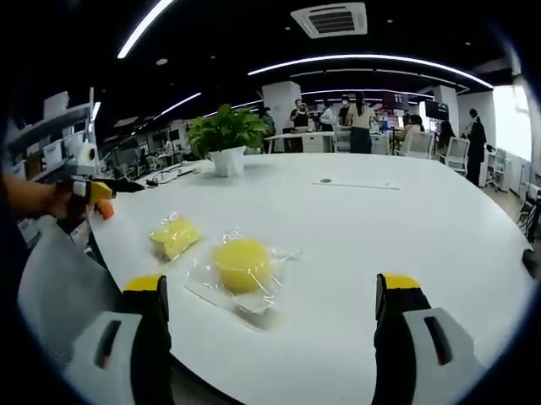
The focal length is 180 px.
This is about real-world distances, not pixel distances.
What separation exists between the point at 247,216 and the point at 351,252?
25.2cm

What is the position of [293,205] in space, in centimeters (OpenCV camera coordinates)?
(5.3, 1.6, 44.3)

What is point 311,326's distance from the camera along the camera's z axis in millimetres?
152

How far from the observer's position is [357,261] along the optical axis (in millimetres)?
230

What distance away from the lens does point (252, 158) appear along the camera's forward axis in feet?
4.218

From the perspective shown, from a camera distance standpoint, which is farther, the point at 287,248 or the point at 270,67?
the point at 270,67

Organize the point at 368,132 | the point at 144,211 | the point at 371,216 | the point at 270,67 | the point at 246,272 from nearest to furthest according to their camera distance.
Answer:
the point at 246,272
the point at 371,216
the point at 144,211
the point at 368,132
the point at 270,67

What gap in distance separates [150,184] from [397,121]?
3663 mm

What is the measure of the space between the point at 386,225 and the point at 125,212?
2.989 feet

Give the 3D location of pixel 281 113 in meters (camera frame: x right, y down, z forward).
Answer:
(0.271, -2.699, 5.160)

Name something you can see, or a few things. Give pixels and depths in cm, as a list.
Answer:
- white table (364,219): 33.1 cm

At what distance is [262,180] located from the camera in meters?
0.678

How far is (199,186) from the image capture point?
75.8 cm

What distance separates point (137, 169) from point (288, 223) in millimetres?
6655

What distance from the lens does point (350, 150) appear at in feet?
8.724

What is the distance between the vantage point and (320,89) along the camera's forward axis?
16.597 feet

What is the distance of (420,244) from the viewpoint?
0.221 meters

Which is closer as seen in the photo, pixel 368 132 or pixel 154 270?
pixel 154 270
